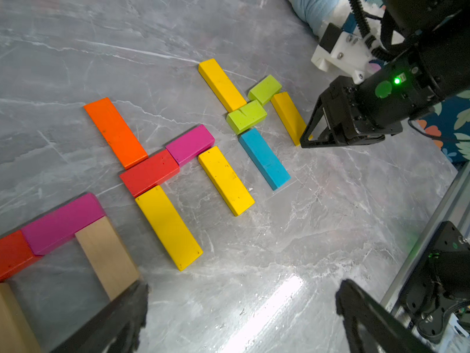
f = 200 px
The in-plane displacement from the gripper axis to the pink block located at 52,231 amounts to 18.8 centimetres left and 4.0 centimetres down.
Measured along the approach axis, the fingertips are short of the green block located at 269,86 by 30.5 centimetres.
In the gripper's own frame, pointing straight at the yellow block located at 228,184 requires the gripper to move down.
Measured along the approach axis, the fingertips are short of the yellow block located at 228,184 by 16.4 centimetres.
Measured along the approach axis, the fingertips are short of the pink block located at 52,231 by 8.5 centimetres.
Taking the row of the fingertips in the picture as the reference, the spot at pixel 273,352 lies below it.
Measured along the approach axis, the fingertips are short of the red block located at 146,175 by 14.5 centimetres.
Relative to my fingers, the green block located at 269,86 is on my right.
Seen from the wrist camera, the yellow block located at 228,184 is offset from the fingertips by 2.5 centimetres left.
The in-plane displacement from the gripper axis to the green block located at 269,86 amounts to 3.8 centimetres right and 6.6 centimetres up.
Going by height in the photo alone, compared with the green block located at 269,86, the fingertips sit lower.
